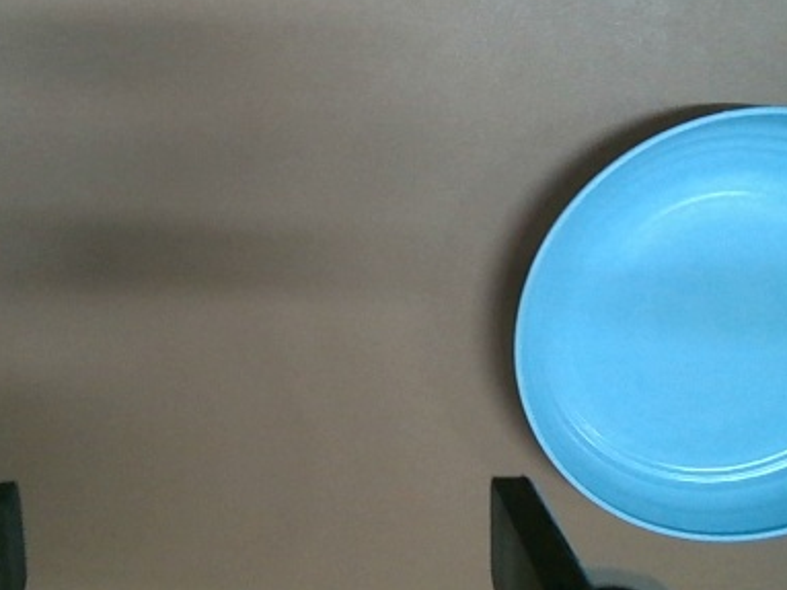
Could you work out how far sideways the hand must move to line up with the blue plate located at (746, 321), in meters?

right: 0.210 m

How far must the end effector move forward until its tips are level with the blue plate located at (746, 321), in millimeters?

191 mm

